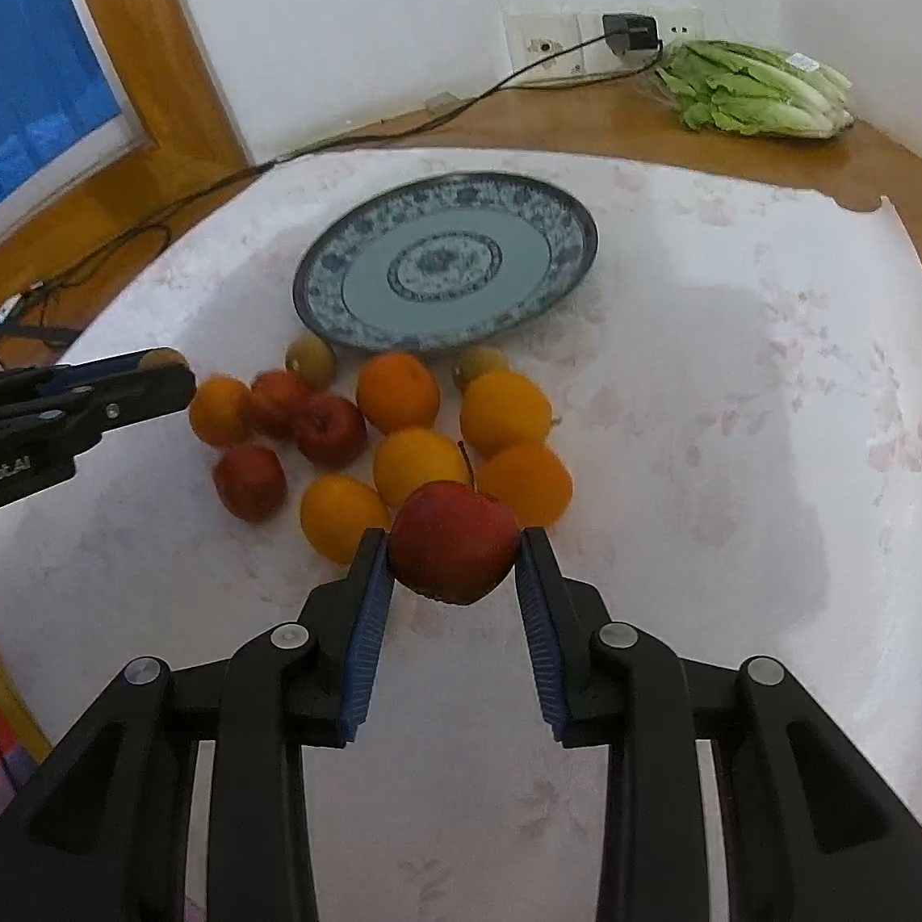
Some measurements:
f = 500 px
**If a loop walks image rows from top to bottom, which of the red apple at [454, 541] or the small brownish-green fruit at [310, 358] does it hit first?
1. the red apple 2. the small brownish-green fruit**
2

**A caption banner slides in from one edge of the photo. From which edge, bottom or top, must it come to cover the red apple before the small brownish-green fruit at [310, 358]?
1. top 2. bottom**
2

**Sliding the red apple straight sideways in the image until it meets the small brownish-green fruit at [310, 358], which direction would it travel: right or left?
1. right 2. left**
2

**Placing a thin print of this photo face up on a lightbox and looking down, which side would the small brownish-green fruit at [310, 358] appear on: left or right?
1. left 2. right**
1

**If a photographer sorted just the small brownish-green fruit at [310, 358] and the red apple into near and far layers, would the red apple go in the background or the foreground?
1. the background 2. the foreground**
2

**When painting this scene from back to front, would the small brownish-green fruit at [310, 358] be painted before the red apple?
1. no 2. yes**
2

